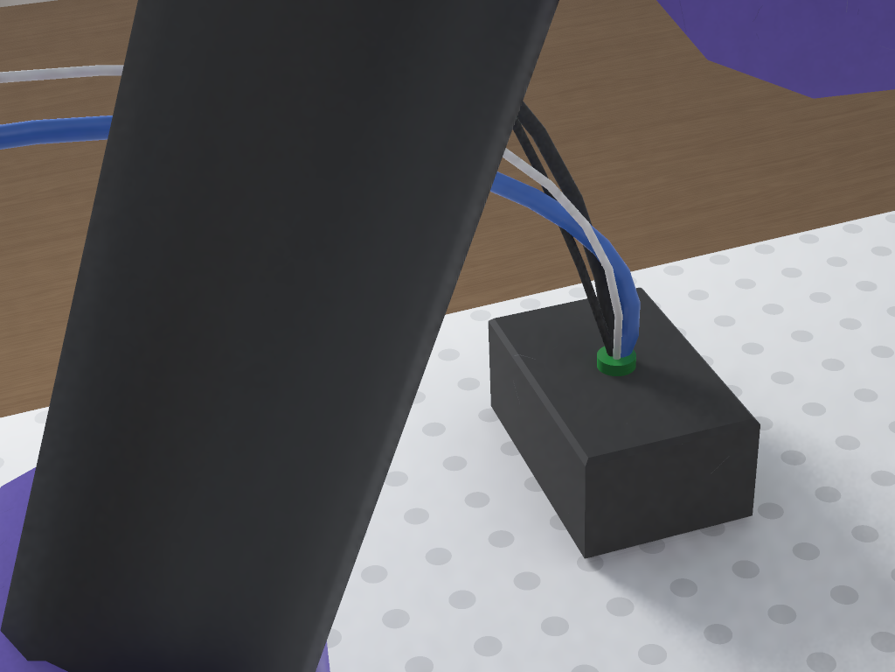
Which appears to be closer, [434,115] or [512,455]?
[434,115]

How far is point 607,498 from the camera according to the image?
0.543m

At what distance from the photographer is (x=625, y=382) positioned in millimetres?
572

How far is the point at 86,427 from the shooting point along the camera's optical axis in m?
0.258

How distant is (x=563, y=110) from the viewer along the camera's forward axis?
2.426 metres

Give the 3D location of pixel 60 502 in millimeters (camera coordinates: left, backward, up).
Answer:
(71, -268, -30)

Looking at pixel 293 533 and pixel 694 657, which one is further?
pixel 694 657

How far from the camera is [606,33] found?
2.703 metres

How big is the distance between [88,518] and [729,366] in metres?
0.443

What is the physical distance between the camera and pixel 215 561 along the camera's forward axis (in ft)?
0.857

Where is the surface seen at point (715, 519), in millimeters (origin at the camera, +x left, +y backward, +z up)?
(-103, -567, -71)

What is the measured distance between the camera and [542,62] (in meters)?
2.601

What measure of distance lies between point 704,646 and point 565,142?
6.093ft

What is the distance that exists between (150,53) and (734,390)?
0.456m

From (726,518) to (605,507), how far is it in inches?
2.17

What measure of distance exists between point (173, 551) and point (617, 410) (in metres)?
0.317

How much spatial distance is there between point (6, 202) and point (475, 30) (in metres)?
2.130

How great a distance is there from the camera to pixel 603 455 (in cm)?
53.4

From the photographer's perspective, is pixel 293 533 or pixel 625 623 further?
pixel 625 623

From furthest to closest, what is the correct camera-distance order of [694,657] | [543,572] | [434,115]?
[543,572], [694,657], [434,115]

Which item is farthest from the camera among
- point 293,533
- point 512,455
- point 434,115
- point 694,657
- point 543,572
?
point 512,455

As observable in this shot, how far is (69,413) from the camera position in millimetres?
263

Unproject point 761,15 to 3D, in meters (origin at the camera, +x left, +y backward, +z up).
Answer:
(-0.047, -0.221, 0.048)
